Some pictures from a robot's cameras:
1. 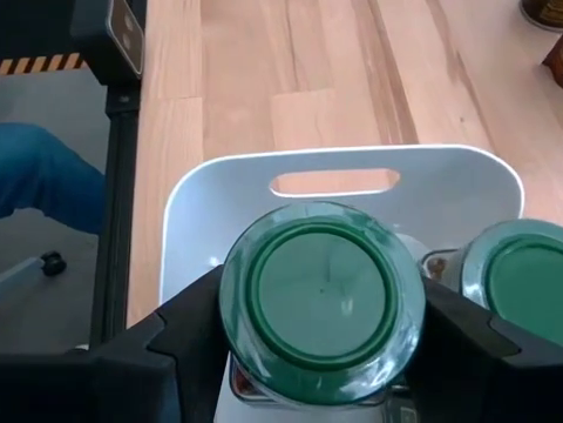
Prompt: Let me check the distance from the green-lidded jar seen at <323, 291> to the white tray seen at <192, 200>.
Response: 0.092 m.

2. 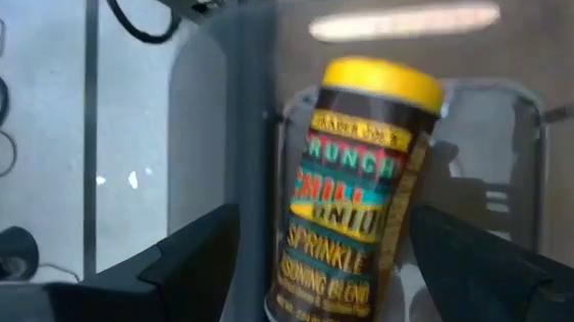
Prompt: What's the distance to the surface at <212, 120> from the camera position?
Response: 0.170 m.

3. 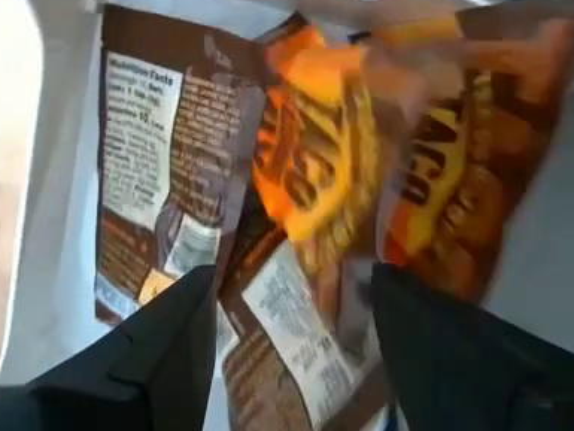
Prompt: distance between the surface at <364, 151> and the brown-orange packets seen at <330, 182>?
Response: 0.013 m.

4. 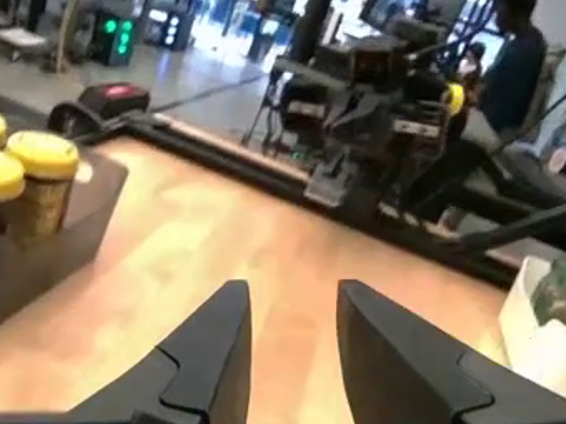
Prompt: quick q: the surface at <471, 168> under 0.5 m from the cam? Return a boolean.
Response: False

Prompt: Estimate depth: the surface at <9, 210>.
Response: 0.307 m.

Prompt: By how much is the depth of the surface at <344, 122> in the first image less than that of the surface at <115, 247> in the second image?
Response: 1.016 m.

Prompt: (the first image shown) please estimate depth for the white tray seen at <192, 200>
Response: 0.155 m.

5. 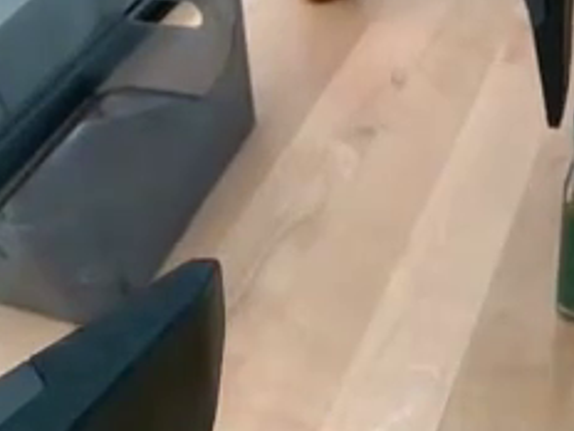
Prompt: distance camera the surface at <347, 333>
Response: 0.376 m.

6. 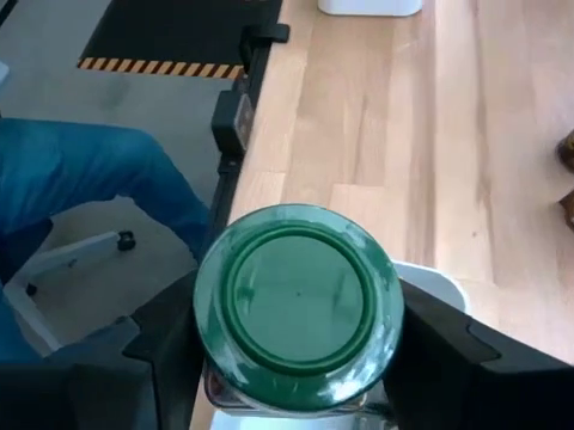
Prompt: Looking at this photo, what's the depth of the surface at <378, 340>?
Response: 0.076 m.

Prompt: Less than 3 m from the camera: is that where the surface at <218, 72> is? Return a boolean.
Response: True

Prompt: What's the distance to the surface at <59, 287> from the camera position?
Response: 1.128 m.

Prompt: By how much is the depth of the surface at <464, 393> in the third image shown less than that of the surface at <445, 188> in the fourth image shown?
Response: 0.964 m.

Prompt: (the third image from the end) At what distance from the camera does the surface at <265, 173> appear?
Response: 0.810 m.

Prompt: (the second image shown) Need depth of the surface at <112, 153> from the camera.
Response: 1.257 m.

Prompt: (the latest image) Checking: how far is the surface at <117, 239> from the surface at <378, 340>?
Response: 1.206 m.

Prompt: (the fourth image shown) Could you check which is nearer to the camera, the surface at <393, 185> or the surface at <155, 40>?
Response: The surface at <393, 185>.

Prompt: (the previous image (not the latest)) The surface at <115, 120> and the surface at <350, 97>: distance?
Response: 0.154 m.

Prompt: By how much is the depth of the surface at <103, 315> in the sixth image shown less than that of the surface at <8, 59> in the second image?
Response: 0.373 m.

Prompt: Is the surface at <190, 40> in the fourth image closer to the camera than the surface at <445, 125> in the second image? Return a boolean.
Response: False

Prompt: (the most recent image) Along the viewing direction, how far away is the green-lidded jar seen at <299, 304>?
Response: 0.077 m.

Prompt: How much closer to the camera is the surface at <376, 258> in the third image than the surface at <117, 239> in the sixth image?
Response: 1.025 m.

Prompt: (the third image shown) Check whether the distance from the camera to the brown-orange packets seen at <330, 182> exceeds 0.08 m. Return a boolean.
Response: True

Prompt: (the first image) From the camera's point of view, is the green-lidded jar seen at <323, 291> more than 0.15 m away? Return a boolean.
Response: False

